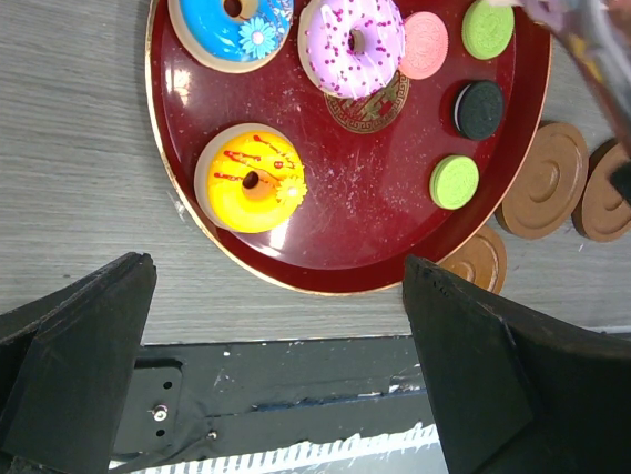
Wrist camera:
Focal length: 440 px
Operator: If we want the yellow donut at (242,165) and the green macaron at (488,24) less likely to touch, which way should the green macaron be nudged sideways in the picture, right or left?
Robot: right
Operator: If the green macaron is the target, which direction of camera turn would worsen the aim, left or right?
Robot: left
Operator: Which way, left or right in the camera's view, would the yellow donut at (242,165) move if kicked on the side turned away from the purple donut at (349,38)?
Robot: right
